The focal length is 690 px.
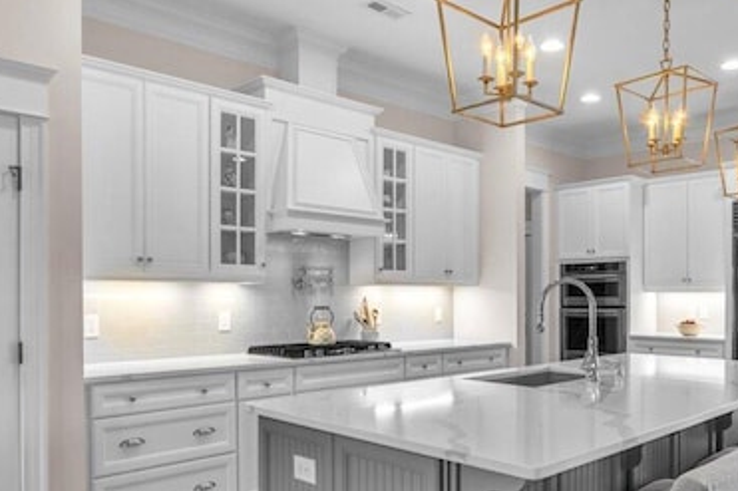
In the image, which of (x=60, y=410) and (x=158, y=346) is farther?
(x=158, y=346)

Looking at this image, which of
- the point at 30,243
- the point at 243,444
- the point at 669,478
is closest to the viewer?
the point at 669,478

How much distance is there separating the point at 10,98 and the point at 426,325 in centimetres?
358

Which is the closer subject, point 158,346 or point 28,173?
point 28,173

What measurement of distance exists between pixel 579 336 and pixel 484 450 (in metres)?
5.11

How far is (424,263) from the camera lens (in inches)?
211

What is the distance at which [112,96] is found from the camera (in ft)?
12.4

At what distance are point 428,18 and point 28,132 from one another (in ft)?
7.93

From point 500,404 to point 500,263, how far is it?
351 cm

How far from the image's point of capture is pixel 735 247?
5810 millimetres

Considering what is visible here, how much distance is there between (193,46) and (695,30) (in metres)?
3.18

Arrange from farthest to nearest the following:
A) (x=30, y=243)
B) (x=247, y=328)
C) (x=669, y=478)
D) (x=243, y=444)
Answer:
(x=247, y=328) > (x=243, y=444) > (x=30, y=243) > (x=669, y=478)

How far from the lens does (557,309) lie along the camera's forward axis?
665 centimetres

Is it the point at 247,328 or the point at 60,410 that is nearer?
the point at 60,410

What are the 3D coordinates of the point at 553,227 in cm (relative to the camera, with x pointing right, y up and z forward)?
(189, 17, 691)

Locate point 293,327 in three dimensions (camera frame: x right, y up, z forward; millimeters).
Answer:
(-518, -583, 4864)

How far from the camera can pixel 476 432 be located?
71.1 inches

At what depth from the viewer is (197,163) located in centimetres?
409

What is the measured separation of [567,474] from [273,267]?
305cm

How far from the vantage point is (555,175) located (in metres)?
7.01

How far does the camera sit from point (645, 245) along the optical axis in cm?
648

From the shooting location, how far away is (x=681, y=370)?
3141mm

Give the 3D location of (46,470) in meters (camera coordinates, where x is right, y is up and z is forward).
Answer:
(-1.40, -0.99, 3.08)
